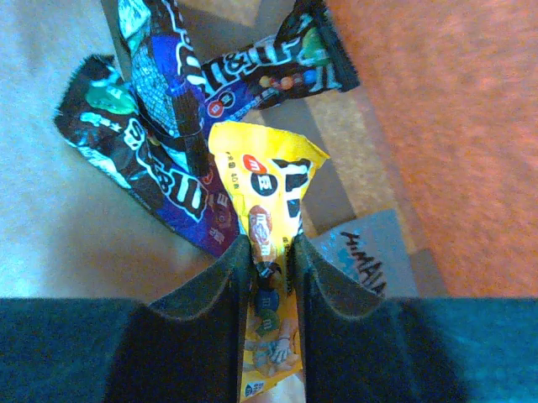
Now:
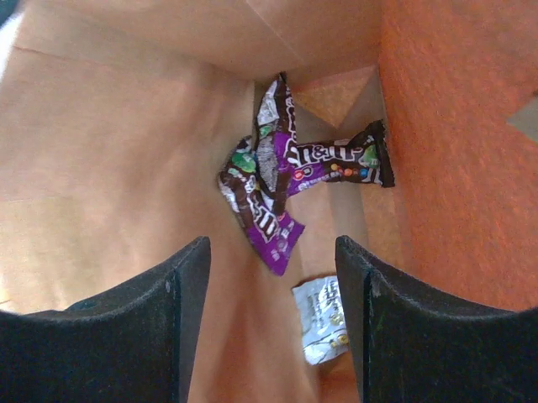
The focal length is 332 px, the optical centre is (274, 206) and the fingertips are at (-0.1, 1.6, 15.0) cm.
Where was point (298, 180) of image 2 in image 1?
[217, 116]
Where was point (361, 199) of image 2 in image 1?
[315, 122]
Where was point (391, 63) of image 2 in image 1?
out of view
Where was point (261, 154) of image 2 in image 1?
[139, 81]
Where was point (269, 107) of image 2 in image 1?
[131, 3]
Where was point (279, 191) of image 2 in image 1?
[188, 134]
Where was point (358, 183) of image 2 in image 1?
[305, 97]
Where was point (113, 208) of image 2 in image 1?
out of view
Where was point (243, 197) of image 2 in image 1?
[129, 159]
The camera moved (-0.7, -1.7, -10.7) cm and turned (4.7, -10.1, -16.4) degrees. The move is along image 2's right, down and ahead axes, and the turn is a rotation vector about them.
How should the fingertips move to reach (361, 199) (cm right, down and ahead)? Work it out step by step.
In image 1: (315, 122)
Lens distortion: small
Without the rotation = (315, 122) rotated by (-4.7, 10.1, 16.4) degrees = (394, 171)
Shift in x = 394 − 361 = 33 px
Pixels from centre = 394 − 274 = 120 px
Depth = (focal length × move right − pixels from centre × move ahead) ÷ shift = (332 × (-0.7) − 120 × (-10.7)) ÷ 33 = (-232.4 − (-1284)) ÷ 33 = 1051.6 ÷ 33 = 31.9 cm
Right of the camera = (x − centre x) × depth ÷ focal length = (361 − 274) × 31.9 ÷ 332 = 8.4 cm
Down from the camera = (y − centre y) × depth ÷ focal length = (199 − 206) × 31.9 ÷ 332 = -0.7 cm
From the fingertips = (right, down, depth) − fingertips = (8.4, -0.7, 31.9) − (-0.1, 1.6, 15.0) = (8.5, -2.3, 16.9) cm
Between the fingers? no
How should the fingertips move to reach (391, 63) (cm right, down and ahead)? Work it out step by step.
In image 1: out of view, so can't triangulate
Depth ≈ 25.3 cm
Right of the camera = (x − centre x) × depth ÷ focal length = (391 − 274) × 25.3 ÷ 332 = 8.9 cm
Down from the camera = (y − centre y) × depth ÷ focal length = (63 − 206) × 25.3 ÷ 332 = -10.9 cm
From the fingertips = (right, down, depth) − fingertips = (8.9, -10.9, 25.3) − (-0.1, 1.6, 15.0) = (9.0, -12.5, 10.3) cm
Between the fingers? no
